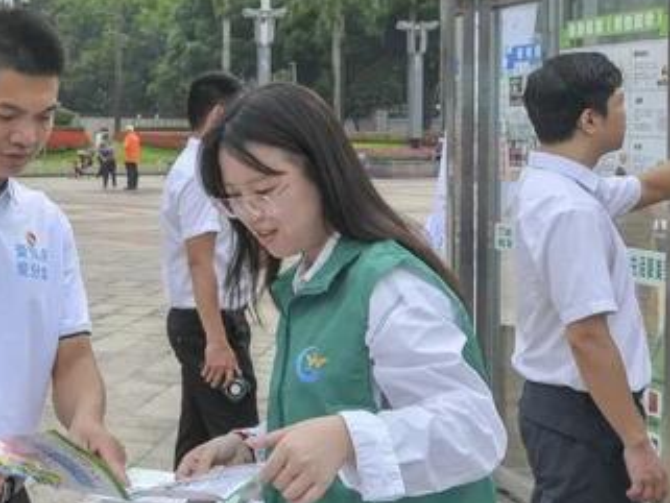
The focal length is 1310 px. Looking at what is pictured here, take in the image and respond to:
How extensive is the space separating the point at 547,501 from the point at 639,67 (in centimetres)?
180

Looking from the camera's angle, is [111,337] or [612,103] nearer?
[612,103]

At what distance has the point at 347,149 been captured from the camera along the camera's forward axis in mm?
1874

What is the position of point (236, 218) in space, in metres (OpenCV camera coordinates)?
(-0.14, -0.05, 1.91)

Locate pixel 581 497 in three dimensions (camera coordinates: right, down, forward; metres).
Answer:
(0.59, 0.59, 3.19)

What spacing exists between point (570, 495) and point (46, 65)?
1.68 m

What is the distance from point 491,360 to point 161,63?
53.8 metres

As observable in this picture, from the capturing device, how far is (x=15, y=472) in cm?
183

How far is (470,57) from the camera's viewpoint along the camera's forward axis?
5631mm

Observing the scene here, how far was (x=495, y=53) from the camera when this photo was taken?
18.2 feet

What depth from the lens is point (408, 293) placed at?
5.83ft

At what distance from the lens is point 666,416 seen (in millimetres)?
4084

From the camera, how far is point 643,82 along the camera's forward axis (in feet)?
14.6

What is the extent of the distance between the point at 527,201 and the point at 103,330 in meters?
7.31

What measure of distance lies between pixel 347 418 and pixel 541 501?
171cm

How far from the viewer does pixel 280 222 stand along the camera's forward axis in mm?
1844

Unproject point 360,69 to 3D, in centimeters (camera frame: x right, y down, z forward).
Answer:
(100, -746, 5416)

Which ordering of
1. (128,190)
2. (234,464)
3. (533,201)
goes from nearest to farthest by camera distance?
(234,464) < (533,201) < (128,190)

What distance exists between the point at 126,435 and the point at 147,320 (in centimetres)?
386

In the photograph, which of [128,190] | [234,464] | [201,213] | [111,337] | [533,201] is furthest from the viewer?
[128,190]

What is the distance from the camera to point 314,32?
52.2 m

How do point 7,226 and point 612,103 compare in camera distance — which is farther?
point 612,103

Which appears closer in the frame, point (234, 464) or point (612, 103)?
point (234, 464)
